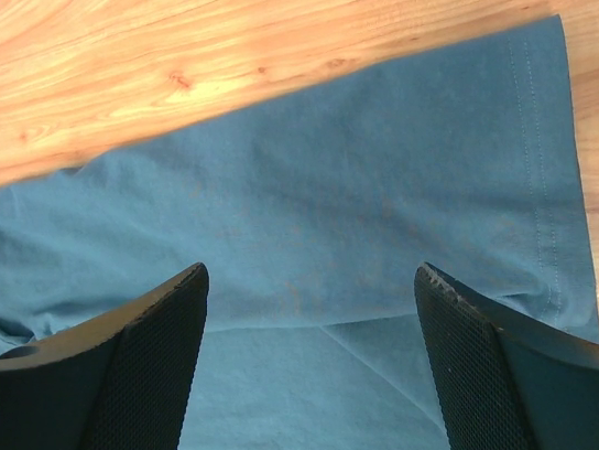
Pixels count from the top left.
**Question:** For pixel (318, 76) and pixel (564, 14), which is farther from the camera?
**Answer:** pixel (318, 76)

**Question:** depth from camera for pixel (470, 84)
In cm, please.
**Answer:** 19.8 centimetres

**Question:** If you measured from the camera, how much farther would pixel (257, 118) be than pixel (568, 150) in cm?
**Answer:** 5.8 centimetres

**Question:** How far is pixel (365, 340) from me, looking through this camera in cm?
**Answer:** 24.9 centimetres

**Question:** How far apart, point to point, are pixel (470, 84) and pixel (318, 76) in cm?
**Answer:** 8.1 centimetres

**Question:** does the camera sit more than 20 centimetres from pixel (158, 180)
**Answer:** yes

